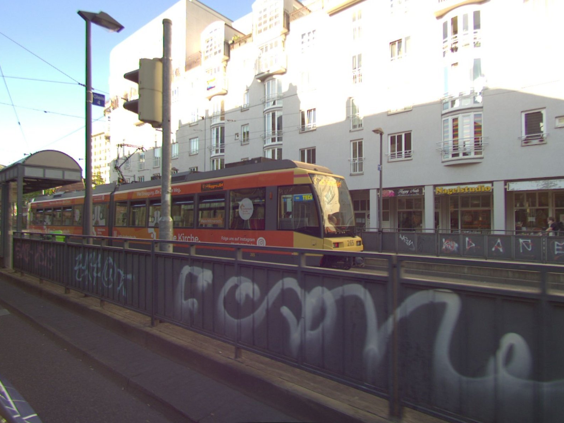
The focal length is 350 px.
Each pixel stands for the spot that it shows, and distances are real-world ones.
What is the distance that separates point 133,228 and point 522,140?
1837 centimetres

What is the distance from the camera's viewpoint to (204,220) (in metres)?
14.4

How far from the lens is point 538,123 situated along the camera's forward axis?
53.9 ft

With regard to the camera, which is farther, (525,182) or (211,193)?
(525,182)

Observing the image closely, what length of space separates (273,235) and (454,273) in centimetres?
500

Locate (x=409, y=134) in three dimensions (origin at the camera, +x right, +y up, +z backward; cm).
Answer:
(727, 428, -2009)

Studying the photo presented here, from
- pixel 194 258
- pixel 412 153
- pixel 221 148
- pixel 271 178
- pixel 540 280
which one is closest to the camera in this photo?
pixel 540 280

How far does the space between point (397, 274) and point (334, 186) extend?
3.12 m

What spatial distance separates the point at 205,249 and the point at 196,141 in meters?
23.5

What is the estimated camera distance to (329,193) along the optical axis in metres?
11.6

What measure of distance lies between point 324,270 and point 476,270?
3.95 m

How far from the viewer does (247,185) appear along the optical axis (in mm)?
10838

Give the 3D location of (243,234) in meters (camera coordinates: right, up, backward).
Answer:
(-1.19, -0.68, -10.84)

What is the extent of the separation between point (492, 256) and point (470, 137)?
940cm

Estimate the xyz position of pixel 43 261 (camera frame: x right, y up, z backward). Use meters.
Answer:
(-4.44, -0.90, -6.51)

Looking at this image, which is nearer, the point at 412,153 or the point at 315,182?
the point at 315,182

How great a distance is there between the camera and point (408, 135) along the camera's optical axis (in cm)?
2261

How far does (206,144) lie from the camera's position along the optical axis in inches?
1263

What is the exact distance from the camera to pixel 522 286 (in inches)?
322

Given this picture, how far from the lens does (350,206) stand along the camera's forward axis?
10886mm

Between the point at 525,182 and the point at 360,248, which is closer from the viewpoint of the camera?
the point at 360,248

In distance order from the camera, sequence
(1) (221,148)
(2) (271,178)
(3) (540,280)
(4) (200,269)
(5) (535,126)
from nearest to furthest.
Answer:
(3) (540,280) < (2) (271,178) < (4) (200,269) < (5) (535,126) < (1) (221,148)

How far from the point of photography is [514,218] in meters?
19.3
